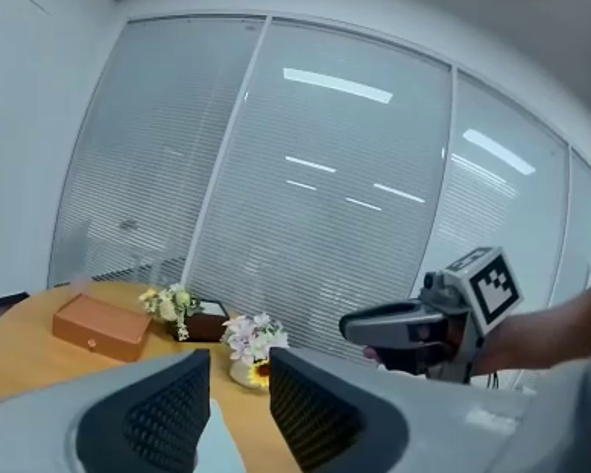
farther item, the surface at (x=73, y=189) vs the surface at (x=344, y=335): The surface at (x=73, y=189).
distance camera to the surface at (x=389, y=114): 112.7 cm.
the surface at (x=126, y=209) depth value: 110.3 cm.
